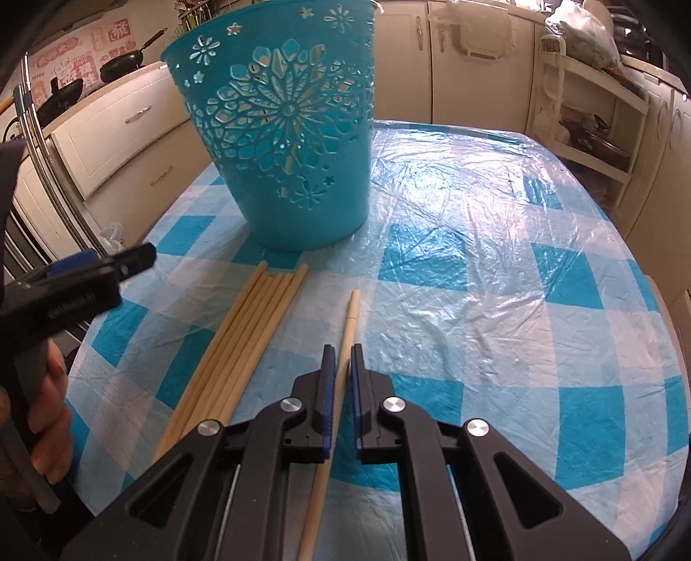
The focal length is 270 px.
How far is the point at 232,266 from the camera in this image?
186mm

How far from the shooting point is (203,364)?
134mm

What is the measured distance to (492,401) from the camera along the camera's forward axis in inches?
4.10

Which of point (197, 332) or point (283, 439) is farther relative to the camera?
point (197, 332)

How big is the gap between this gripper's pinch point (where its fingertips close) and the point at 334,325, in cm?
2.4

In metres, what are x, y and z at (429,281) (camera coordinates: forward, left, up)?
(0.156, -0.051, 0.005)

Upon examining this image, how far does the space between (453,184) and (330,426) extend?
0.743ft

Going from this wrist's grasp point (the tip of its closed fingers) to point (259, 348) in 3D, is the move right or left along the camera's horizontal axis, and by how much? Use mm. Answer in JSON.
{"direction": "left", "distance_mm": 48}

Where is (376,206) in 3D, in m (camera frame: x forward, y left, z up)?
(0.208, -0.026, 0.068)

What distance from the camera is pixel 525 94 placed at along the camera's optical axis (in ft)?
1.87

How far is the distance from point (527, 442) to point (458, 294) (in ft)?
0.31

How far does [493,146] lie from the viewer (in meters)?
0.26

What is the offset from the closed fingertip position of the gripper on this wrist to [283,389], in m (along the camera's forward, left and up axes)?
(-0.005, 0.032, -0.014)

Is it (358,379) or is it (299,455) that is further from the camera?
(358,379)

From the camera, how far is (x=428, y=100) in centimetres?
75.5

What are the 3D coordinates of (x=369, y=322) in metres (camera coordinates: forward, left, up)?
(0.144, -0.013, -0.018)

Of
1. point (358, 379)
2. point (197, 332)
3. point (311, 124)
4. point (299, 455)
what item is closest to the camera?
point (299, 455)

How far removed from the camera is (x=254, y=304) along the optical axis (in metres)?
0.16

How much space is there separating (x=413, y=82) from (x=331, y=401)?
3.387 feet

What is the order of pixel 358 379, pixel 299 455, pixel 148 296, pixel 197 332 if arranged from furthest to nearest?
pixel 148 296
pixel 197 332
pixel 358 379
pixel 299 455

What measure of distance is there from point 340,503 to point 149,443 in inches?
4.49

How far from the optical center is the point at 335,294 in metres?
0.16

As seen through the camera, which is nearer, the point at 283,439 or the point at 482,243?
the point at 283,439

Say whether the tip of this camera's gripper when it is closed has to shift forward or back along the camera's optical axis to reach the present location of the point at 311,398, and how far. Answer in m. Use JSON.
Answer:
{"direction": "back", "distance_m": 0.043}

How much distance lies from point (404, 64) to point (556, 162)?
765 mm

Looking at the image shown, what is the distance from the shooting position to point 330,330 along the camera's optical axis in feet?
0.47

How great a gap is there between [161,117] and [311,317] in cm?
128.0
